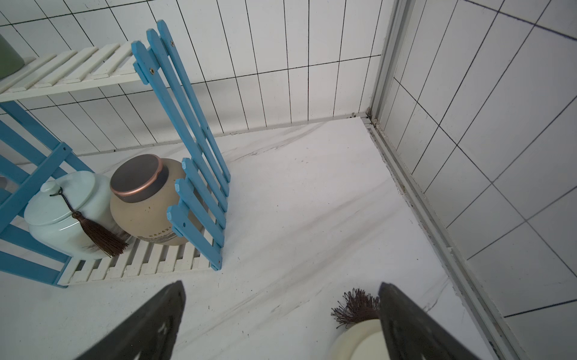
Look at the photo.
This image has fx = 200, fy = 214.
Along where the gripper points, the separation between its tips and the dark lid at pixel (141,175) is 19 centimeters.
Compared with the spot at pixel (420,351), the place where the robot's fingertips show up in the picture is higher.
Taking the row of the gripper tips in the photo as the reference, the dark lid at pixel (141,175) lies above it.
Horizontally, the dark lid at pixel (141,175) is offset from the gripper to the left.
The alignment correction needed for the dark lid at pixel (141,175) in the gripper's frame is 20 centimeters to the left and 3 centimeters down.
